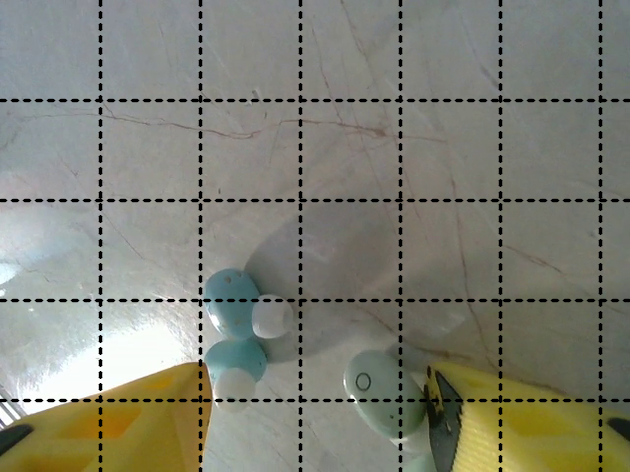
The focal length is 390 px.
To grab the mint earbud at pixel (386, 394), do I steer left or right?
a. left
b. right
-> b
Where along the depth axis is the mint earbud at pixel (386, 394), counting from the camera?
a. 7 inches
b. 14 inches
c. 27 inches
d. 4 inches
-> d
